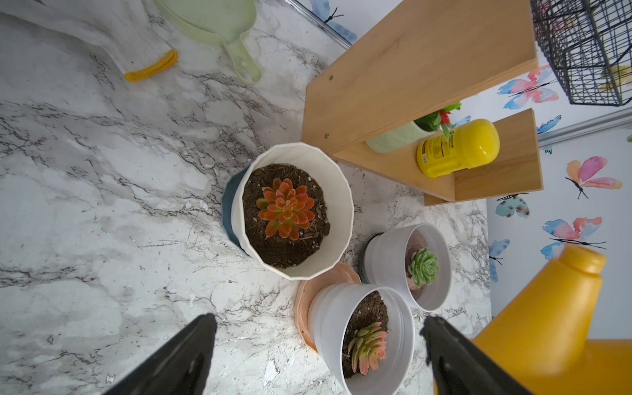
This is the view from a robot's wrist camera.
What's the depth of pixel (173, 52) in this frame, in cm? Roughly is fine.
29
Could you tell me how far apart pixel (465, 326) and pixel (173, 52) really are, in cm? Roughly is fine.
84
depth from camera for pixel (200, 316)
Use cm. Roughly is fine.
9
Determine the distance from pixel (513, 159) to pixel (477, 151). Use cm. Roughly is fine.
14
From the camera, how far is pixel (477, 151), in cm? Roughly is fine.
36
